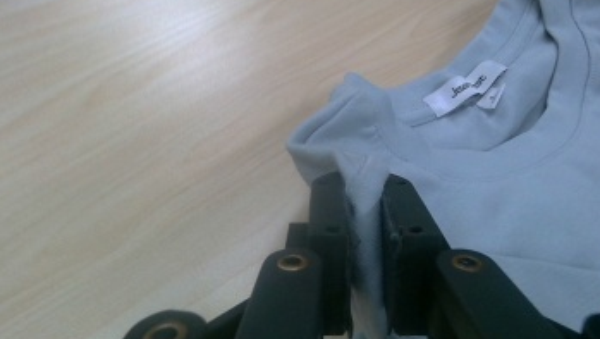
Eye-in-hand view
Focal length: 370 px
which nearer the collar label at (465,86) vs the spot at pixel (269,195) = spot at pixel (269,195)
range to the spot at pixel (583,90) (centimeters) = 20.9
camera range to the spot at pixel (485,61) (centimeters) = 22.0
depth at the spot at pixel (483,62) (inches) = 8.6
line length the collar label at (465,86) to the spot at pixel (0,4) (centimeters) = 28.2
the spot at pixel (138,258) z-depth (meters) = 0.160
